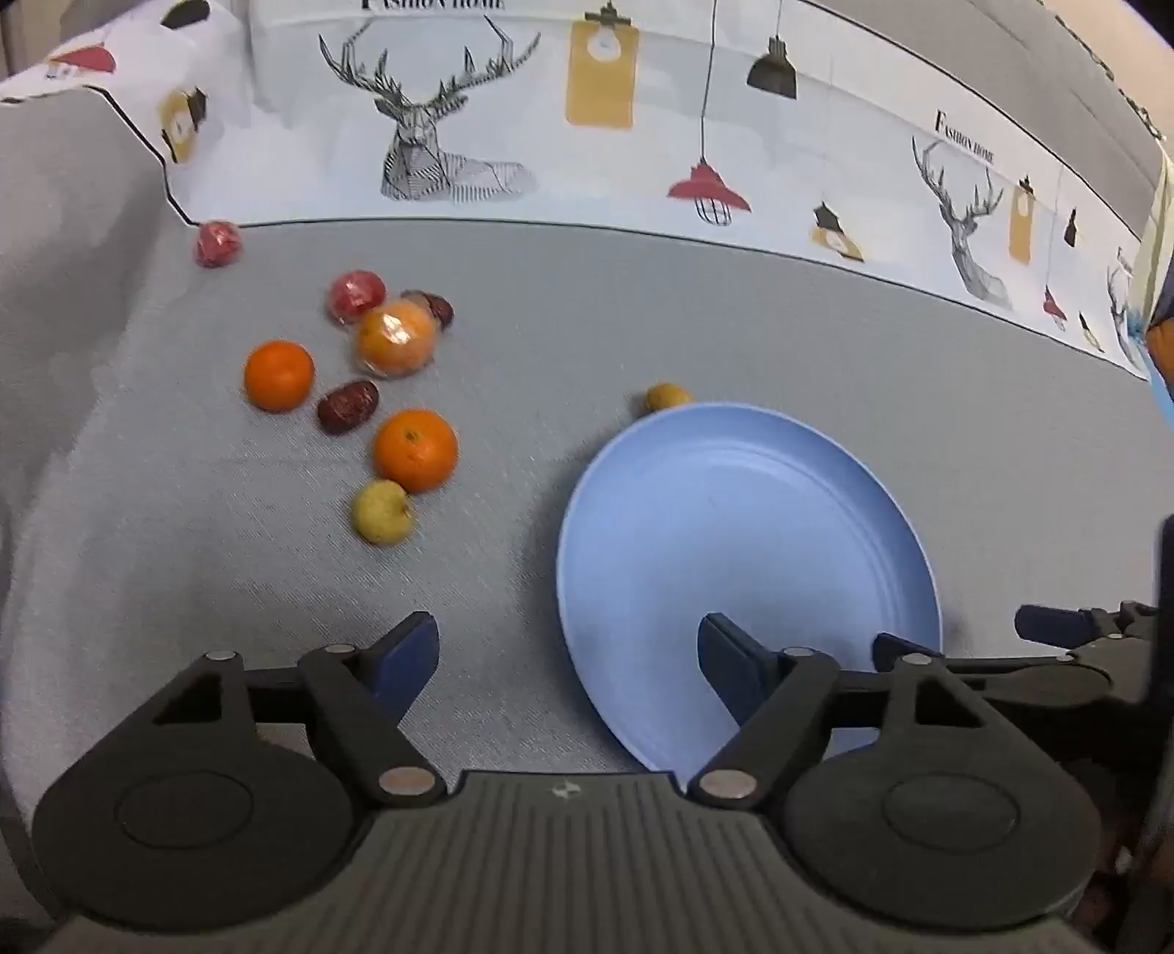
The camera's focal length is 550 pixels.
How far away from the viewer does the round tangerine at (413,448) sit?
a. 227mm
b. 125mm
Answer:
a
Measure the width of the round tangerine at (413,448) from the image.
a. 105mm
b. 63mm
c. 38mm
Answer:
c
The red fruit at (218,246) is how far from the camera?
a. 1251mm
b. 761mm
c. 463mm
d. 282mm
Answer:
d
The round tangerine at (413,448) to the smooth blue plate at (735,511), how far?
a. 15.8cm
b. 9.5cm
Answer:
a
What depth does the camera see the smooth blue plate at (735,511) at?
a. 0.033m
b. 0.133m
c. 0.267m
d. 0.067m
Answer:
c
